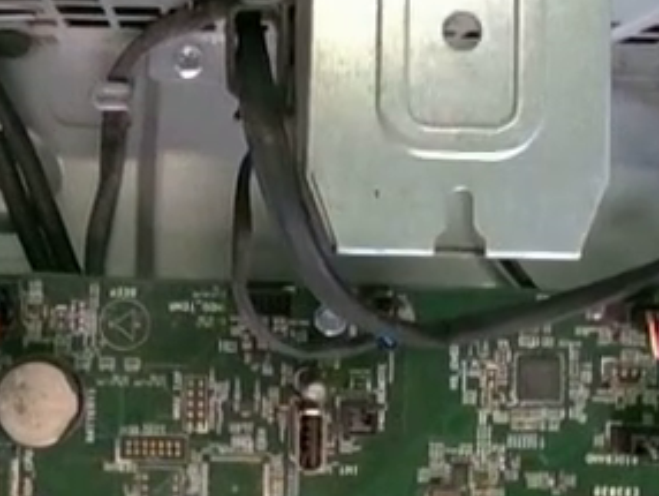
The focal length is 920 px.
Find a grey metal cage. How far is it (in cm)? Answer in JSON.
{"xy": [455, 8], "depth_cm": 14.5}
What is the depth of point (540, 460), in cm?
22.4
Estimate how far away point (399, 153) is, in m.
0.14
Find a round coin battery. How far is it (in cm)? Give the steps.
Location: (35, 400)
Opposite edges: (5, 372), (66, 432)
Size in the image = √((66 - 5)² + (432 - 372)²) = 86 px
Actual size ≈ 2.0 cm
Distance from the camera = focal length · actual size / size in the image = 920 · 2.0 / 86 = 21.4 cm
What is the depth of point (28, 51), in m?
0.24
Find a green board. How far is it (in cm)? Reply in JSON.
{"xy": [224, 423], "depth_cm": 22.4}
